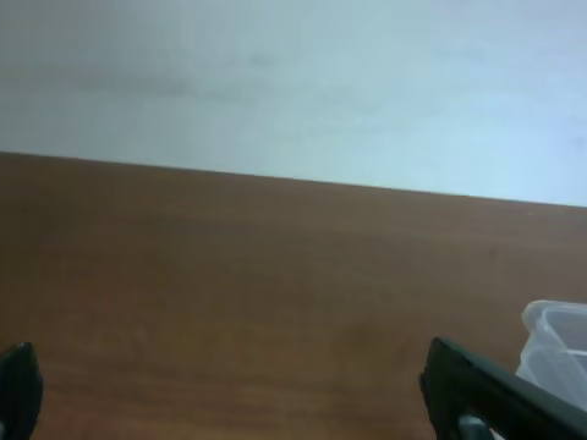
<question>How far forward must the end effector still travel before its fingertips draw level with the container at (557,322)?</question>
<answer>4.5 in.</answer>
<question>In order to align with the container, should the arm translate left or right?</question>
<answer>Right.</answer>
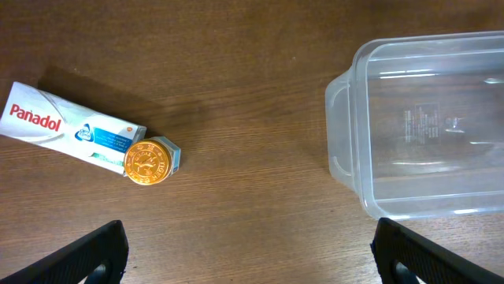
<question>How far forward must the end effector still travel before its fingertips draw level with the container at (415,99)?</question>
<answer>8.2 in.</answer>
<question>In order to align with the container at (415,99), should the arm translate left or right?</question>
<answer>Right.</answer>
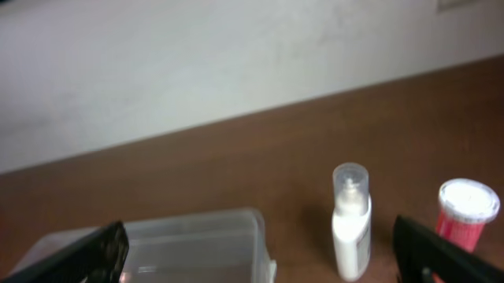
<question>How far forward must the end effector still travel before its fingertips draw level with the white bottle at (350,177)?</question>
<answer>4.8 in.</answer>
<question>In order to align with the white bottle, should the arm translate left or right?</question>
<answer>Right.</answer>
